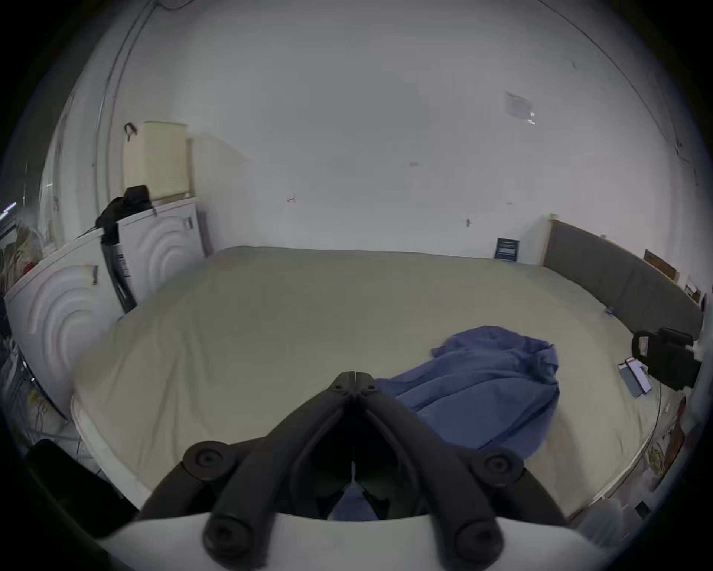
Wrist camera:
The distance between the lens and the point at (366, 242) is 113 cm.
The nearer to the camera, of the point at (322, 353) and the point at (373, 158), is the point at (322, 353).
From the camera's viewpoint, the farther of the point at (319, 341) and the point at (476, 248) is the point at (476, 248).
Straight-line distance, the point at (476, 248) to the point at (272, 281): 109 cm.
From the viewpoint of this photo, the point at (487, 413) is 27 cm away.
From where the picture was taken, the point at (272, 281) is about 72 cm away.
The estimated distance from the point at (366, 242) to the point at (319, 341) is 77 cm.
